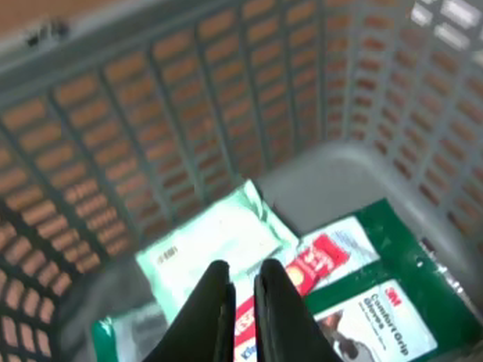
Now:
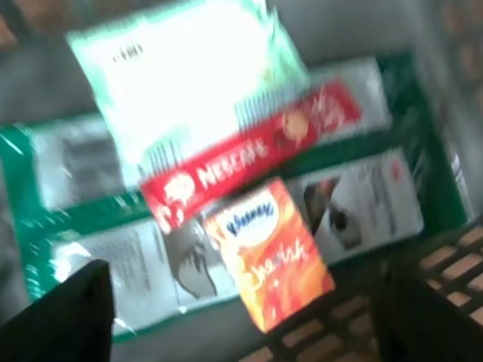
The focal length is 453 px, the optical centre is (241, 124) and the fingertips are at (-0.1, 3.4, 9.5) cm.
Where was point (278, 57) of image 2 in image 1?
[271, 232]
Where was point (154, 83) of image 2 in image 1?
[186, 270]
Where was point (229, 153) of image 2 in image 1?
[246, 309]
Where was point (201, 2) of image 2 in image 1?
[212, 210]
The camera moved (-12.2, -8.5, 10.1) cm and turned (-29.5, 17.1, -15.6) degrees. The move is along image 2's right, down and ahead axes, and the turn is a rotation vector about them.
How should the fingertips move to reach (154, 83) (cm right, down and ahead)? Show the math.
In image 1: (186, 270)
Lens distortion: small
Without the rotation = (186, 270) rotated by (29.5, -17.1, 15.6) degrees = (33, -8)
Disparity in x = 33 - 154 = -121 px
Pixels from centre = 33 - 241 = -208 px
Depth = (focal length · move right - pixels from centre · move ahead) / disparity = (453 · (-12.2) - (-208) · 10.1) / (-121) = (-5526.6 - (-2100.8)) / (-121) = -3425.8 / (-121) = 28.3 cm
Right of the camera = (x - centre x) · depth / focal length = (154 - 241) · 28.3 / 453 = -5.4 cm
Down from the camera = (y - centre y) · depth / focal length = (83 - 124) · 28.3 / 453 = -2.6 cm
Offset = (right, down, depth) - fingertips = (-5.4, -2.6, 28.3) - (-0.1, 3.4, 9.5) = (-5.3, -6.0, 18.8) cm
Between the fingers? no
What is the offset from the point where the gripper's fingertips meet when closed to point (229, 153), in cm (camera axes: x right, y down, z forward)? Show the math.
In image 1: (246, 309)
Lens distortion: small
Without the rotation = (246, 309) rotated by (29.5, -17.1, 15.6) degrees = (92, 46)
Disparity in x = 92 - 229 = -137 px
Pixels from centre = 92 - 241 = -149 px
Depth = (focal length · move right - pixels from centre · move ahead) / disparity = (453 · (-12.2) - (-149) · 10.1) / (-137) = (-5526.6 - (-1504.9)) / (-137) = -4021.7 / (-137) = 29.4 cm
Right of the camera = (x - centre x) · depth / focal length = (229 - 241) · 29.4 / 453 = -0.8 cm
Down from the camera = (y - centre y) · depth / focal length = (153 - 124) · 29.4 / 453 = 1.9 cm
Offset = (right, down, depth) - fingertips = (-0.8, 1.9, 29.4) - (-0.1, 3.4, 9.5) = (-0.7, -1.5, 19.9) cm
Between the fingers? no
